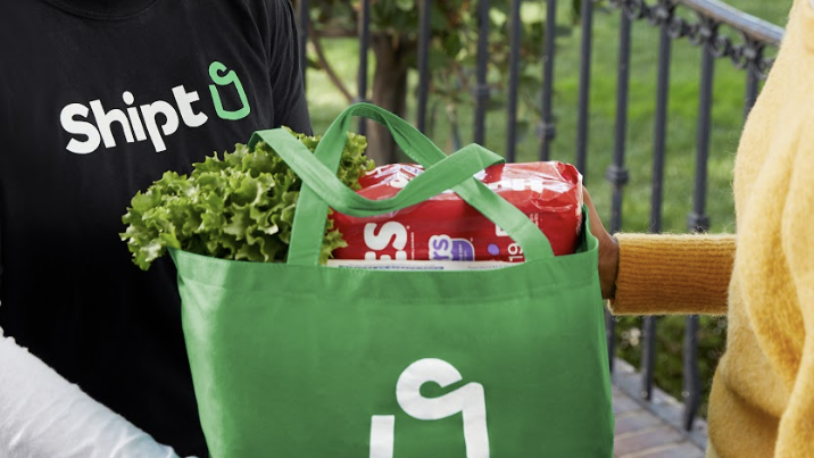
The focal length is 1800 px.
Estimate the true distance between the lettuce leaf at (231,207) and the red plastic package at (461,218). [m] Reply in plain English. The 3D distance between the lettuce leaf at (231,207) and the red plastic package at (461,218) comes to 0.20 meters.
